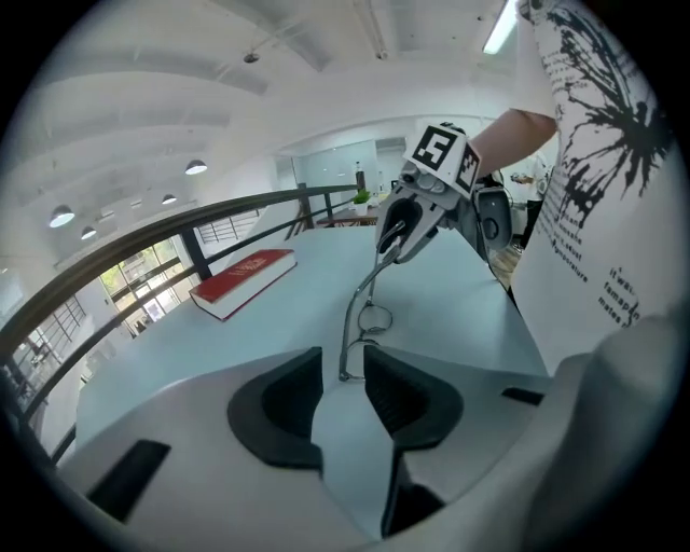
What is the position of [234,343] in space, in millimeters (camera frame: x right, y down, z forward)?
(-189, 123, 236)

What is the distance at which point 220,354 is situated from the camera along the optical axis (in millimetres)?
214

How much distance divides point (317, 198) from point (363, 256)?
4127mm

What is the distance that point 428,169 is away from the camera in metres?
0.169

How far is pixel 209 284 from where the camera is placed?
355 millimetres

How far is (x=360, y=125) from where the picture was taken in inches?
126.12

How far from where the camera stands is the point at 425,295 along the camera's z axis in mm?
282

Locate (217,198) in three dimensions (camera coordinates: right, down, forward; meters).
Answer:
(-4.201, -2.430, 4.302)

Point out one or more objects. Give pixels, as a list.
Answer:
- glasses (361,314)

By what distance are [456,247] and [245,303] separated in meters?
0.625

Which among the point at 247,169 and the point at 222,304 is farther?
the point at 247,169

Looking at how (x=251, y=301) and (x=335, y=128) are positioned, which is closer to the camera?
(x=251, y=301)

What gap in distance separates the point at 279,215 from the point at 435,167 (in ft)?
13.169

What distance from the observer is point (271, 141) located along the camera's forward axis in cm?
355.0

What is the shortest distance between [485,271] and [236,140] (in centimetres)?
607.2

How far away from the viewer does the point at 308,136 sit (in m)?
3.422

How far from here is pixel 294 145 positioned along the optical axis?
12.315 feet
